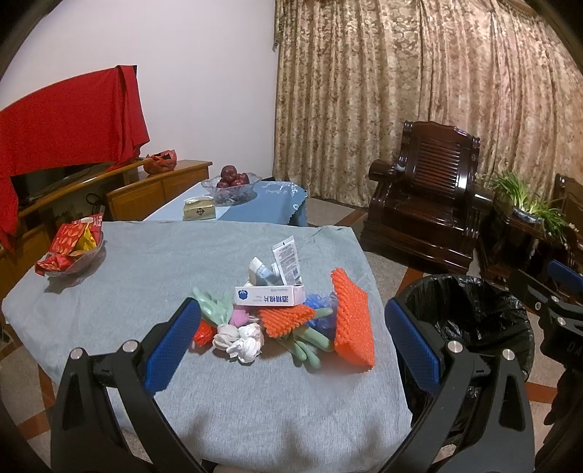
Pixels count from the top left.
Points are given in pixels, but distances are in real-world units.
### Work out how far the point at (476, 160) is from the point at (253, 131).
Approximately 2.26 m.

### Estimate the distance that separates the point at (268, 173) and the point at (368, 237).
Approximately 1.71 m.

### Which one is deeper in the image, the point at (253, 131) or the point at (368, 237)?
The point at (253, 131).

### Which would the camera see as farther away: the point at (476, 160) or the point at (302, 177)?
The point at (302, 177).

### Taking 1.1 m as the threshold, is the point at (357, 231) beyond it from the camera? Reply YES or NO.
YES.

